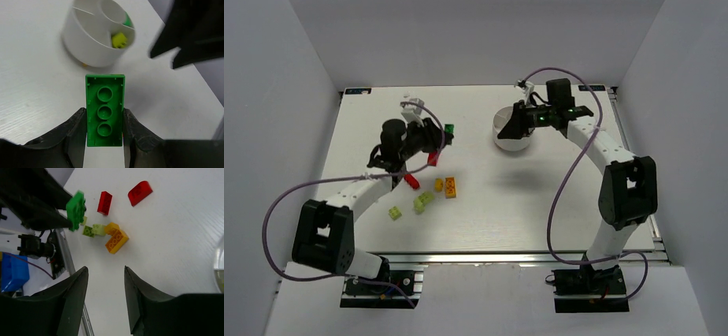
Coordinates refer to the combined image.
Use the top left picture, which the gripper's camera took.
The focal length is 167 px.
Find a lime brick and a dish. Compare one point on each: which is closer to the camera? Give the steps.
Lime brick: pixel (120, 40), depth ≈ 34.4 cm
Dish: pixel (85, 41), depth ≈ 31.1 cm
Compare the depths: 31.1 < 34.4
Answer: dish
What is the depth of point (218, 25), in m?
0.18
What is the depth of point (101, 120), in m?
0.14
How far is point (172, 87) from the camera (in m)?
0.53
